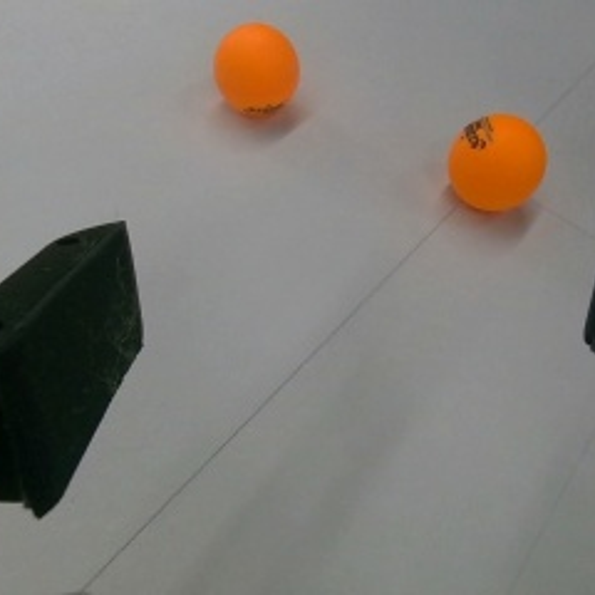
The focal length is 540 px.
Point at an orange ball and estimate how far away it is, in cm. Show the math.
Pixel: (499, 154)
Endpoints: (449, 163), (546, 163)
Span in pixels = 546 - 449 = 97 px
Real span ≈ 3.8 cm
Distance from the camera = focal length · real span / span in pixels = 540 · 3.8 / 97 = 21.2 cm
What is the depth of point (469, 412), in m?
0.185
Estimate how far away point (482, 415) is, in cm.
18.5
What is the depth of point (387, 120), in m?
0.272
